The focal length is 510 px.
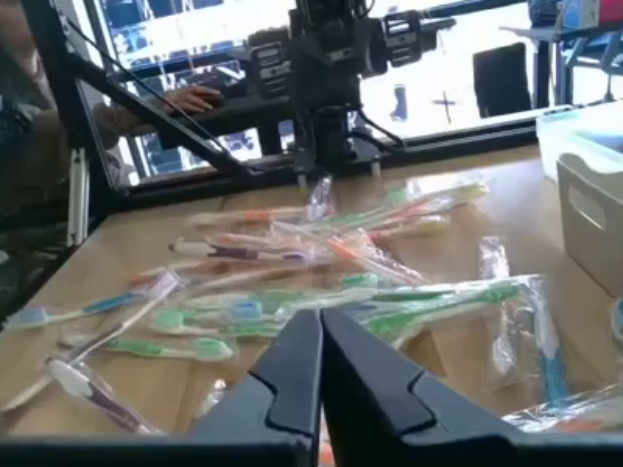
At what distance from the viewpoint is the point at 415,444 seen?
56 mm

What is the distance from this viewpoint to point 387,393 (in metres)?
0.068

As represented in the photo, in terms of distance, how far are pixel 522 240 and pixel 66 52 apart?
622 mm

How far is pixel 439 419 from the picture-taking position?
62mm

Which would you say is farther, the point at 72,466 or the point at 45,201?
the point at 45,201

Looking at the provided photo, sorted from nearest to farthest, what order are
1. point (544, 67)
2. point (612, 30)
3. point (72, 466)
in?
1. point (72, 466)
2. point (612, 30)
3. point (544, 67)

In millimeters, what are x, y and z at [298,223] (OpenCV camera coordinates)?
(-16, -12, 596)

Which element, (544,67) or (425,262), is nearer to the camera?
(425,262)

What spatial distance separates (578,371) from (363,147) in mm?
485

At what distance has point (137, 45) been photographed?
11.277 feet

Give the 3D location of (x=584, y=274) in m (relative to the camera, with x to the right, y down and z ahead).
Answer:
(0.218, 0.033, 0.417)

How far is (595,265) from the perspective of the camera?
405mm

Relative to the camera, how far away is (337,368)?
3.32 inches

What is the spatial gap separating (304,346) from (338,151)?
663 millimetres

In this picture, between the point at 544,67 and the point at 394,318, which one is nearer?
the point at 394,318

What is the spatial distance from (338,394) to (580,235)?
0.399 meters

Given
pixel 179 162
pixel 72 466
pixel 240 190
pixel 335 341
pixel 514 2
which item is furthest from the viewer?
pixel 514 2

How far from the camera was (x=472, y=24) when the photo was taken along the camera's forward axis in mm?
3474

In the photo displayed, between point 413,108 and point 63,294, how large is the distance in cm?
350.2

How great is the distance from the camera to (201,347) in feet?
1.294

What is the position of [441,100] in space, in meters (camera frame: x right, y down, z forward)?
(0.924, -0.952, 3.689)

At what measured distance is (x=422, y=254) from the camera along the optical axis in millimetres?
487

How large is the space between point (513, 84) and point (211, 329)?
3.555 m
